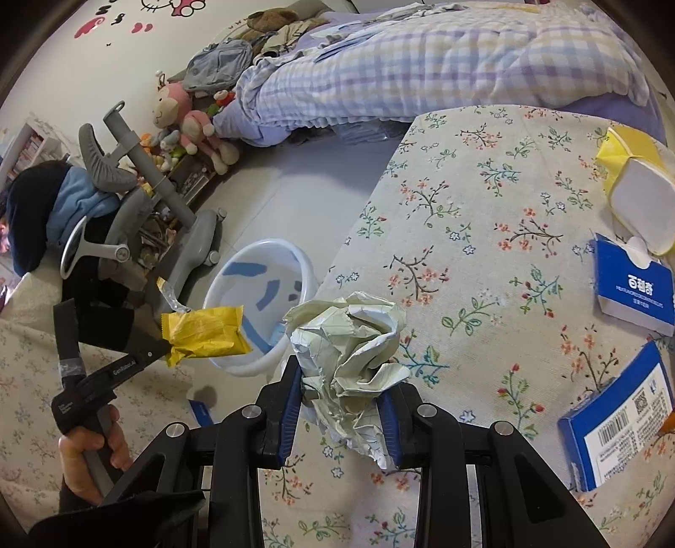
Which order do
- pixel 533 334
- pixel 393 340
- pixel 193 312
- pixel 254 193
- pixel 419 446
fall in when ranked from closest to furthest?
pixel 419 446
pixel 393 340
pixel 533 334
pixel 193 312
pixel 254 193

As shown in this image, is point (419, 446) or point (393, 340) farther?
point (393, 340)

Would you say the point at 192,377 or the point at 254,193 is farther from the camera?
the point at 254,193

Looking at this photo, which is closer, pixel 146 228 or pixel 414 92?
pixel 414 92

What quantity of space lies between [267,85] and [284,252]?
0.74 meters

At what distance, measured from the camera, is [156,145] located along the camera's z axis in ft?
3.55

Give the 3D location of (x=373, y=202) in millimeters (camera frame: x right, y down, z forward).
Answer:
(37, -103, 270)

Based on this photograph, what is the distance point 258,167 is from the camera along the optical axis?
124.4 centimetres

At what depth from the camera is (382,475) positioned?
0.15 metres

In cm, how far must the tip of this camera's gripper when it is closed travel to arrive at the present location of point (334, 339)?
3.2

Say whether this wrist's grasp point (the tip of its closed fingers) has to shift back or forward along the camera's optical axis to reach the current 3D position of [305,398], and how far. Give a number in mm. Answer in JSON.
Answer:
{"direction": "back", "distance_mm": 23}

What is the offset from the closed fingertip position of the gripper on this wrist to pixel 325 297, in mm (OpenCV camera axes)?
(-15, -36, 117)

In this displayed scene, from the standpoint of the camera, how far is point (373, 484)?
147 millimetres

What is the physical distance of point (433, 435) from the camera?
6.6cm

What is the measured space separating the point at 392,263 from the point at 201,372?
0.80 m

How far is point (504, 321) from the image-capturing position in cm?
15.4

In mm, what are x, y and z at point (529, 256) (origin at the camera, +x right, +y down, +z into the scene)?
(146, -31, 161)

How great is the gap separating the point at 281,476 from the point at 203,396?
27.12 inches

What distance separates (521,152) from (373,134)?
0.78 m

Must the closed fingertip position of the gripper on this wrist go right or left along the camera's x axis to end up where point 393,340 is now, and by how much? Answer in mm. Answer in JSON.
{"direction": "right", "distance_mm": 20}

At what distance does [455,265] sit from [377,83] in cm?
45.8

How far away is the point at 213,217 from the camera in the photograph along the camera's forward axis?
104.7 centimetres

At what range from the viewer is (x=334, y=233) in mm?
739

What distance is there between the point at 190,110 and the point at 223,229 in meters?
0.83

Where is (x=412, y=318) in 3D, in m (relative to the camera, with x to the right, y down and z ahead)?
(0.055, 0.016, 0.190)

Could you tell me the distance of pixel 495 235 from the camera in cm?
18.1

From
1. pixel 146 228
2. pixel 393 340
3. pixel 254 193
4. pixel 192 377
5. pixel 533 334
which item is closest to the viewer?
pixel 393 340
